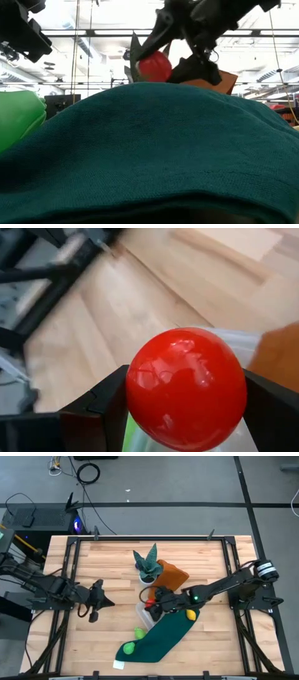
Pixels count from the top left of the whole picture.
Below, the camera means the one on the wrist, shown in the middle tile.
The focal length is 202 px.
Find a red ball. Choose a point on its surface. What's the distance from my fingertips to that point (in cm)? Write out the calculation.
Where the fingertips would meet: at (184, 376), depth: about 10.9 cm
Red ball: at (183, 386), depth: about 7.6 cm
Forward = object depth - fingertip depth = 7.6 - 10.9 = -3.3 cm
Right of the fingertips: about -0.4 cm
Down from the fingertips: about -0.2 cm
Total distance = sqrt(forward^2 + right^2 + down^2) = sqrt((-3.3)^2 + (-0.4)^2 + (-0.2)^2) = 3.3 cm
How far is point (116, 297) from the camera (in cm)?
36.9
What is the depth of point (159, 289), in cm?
31.9
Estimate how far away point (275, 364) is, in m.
0.131
